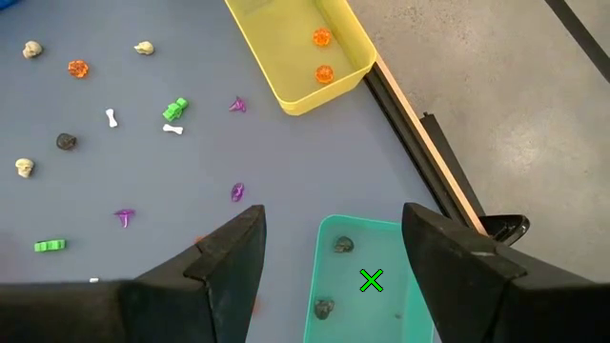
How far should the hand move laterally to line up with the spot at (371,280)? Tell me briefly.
For the spot at (371,280): 71 mm right.
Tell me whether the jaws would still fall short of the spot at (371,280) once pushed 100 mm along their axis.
Yes.
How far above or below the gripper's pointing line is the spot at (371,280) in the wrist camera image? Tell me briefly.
199 mm down.
